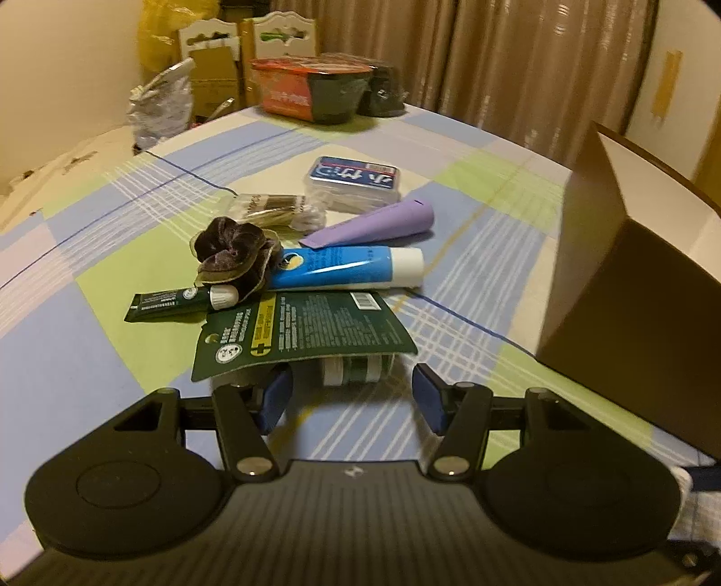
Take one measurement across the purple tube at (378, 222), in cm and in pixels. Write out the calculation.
Physical size ≈ 11.3 cm
Edges: (299, 240), (433, 211)
Size in the image = √((433 - 299)² + (240 - 211)²) = 137 px
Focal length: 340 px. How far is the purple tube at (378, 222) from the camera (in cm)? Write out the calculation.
Depth = focal length · physical size / size in the image = 340 · 11.3 / 137 = 28.0 cm
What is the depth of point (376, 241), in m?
0.268
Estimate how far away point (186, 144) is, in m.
0.394
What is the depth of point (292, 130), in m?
0.438
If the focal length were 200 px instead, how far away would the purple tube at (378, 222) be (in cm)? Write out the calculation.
Depth = focal length · physical size / size in the image = 200 · 11.3 / 137 = 16.5 cm
